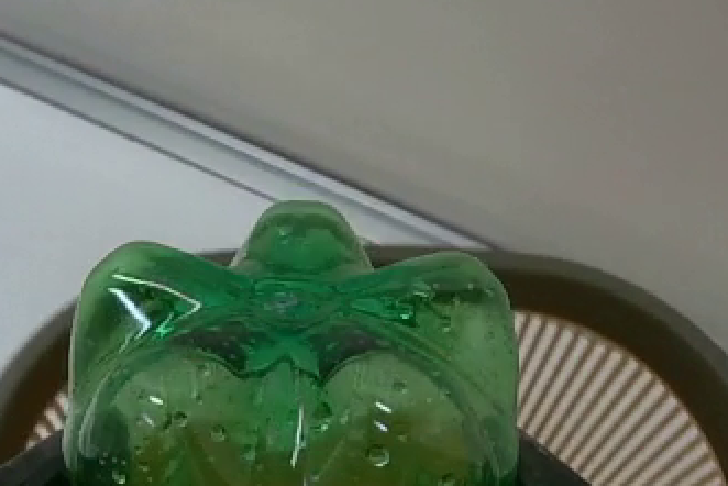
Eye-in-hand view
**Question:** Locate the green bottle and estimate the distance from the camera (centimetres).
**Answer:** (293, 438), 11 cm

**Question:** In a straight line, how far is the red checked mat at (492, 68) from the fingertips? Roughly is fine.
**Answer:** I don't see the red checked mat anywhere in the frame.

